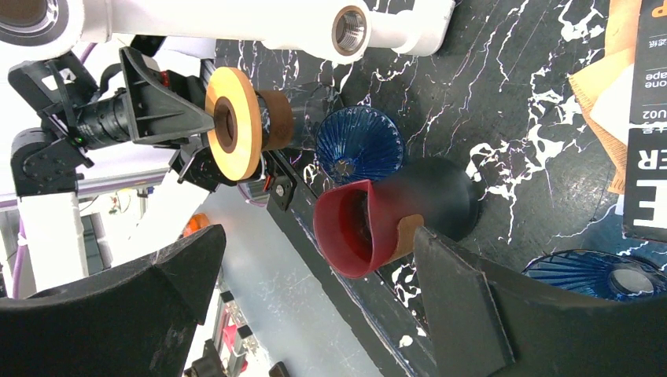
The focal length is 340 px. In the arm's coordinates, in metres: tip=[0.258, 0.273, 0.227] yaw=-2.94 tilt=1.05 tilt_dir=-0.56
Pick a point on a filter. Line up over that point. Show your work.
Filter: pixel (603, 275)
Spot straight below the gripper: (522, 175)
Error right in the image ~ 0.064 m
Error up in the image ~ -0.064 m
Image right, in the arm's axes = (cos(yaw), sin(yaw)) = (cos(-2.94), sin(-2.94)) = (-0.980, -0.200)
Image up, in the arm's axes = (-sin(yaw), cos(yaw)) = (0.200, -0.980)
Move = error right * image right + error up * image up = 0.064 * (-0.980, -0.200) + (-0.064) * (0.200, -0.980) = (-0.076, 0.050) m
Target = tip + move = (0.258, 0.273) + (-0.076, 0.050) = (0.182, 0.323) m
Length of the move = sqrt((-0.076)**2 + 0.050**2) = 0.091 m
Already lined up (within 0.02 m)? 0.091 >= 0.02, so no
